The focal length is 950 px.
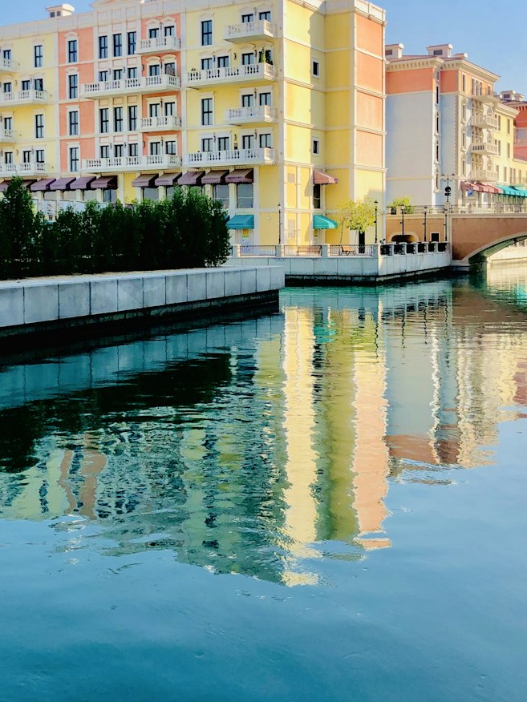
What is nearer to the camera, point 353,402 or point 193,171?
point 353,402

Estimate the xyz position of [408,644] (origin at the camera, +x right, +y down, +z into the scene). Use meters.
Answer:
(0.85, 1.72, 5.71)

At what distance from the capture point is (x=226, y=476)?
9.59 m

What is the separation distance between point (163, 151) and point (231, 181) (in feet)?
20.5

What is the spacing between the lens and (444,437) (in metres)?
11.7

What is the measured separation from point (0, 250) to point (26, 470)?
47.7ft

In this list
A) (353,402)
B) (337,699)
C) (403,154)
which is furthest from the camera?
(403,154)

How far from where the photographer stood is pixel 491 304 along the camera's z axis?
3425cm

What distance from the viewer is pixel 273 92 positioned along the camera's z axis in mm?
54444

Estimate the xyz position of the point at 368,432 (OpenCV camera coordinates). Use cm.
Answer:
(129, 100, 1189)

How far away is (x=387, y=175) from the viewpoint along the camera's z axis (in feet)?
247

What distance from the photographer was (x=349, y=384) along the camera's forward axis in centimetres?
1581

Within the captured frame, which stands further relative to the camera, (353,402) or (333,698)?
(353,402)

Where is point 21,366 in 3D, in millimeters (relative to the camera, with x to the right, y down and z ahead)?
(-4419, 286, 17266)

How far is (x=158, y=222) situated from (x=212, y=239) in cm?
254

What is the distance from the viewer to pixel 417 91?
239ft

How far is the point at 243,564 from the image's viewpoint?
23.1ft

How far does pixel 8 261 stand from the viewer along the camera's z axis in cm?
2382

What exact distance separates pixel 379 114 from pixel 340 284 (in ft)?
77.0

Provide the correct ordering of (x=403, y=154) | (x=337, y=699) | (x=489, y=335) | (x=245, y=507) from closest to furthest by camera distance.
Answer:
(x=337, y=699) < (x=245, y=507) < (x=489, y=335) < (x=403, y=154)

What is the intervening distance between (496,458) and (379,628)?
502 cm

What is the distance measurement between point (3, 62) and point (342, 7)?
22911mm
